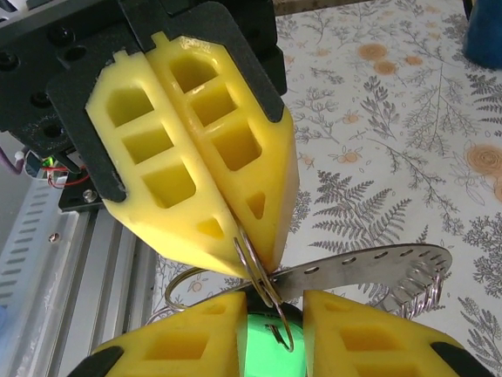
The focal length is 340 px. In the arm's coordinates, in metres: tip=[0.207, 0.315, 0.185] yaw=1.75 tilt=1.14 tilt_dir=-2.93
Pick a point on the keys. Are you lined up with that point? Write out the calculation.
Keys: at (270, 356)
Spot straight below the gripper: (275, 309)
Gap right in the picture ≈ -0.003 m
Gap up in the picture ≈ -0.008 m
Picture right, in the arm's axes = (cos(yaw), sin(yaw)) = (cos(1.75), sin(1.75)) = (-0.178, 0.984)
Picture up, in the arm's axes = (-sin(yaw), cos(yaw)) = (-0.984, -0.178)
Move = gap right × picture right + gap up × picture up = -0.003 × (-0.178, 0.984) + (-0.008) × (-0.984, -0.178) = (0.008, -0.002) m
Goal = tip + move = (0.207, 0.315) + (0.008, -0.002) = (0.215, 0.313) m
Distance to move = √(0.008² + (-0.002)²) = 0.008 m
Lined up (within 0.02 m)? 0.008 < 0.02, so yes
